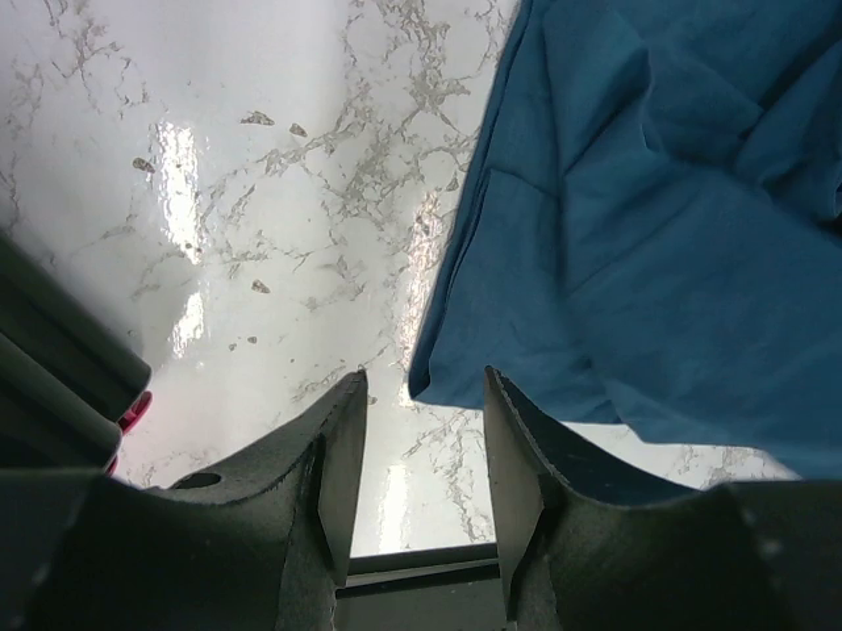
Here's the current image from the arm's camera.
Input: Which way should the end effector shift to line up with the teal fabric at <641, 266>, left or right?
Output: Right
Input: Looking down the gripper's axis, how far ahead of the tips is the teal fabric at <641, 266>, in millimeters?
Output: 127 mm
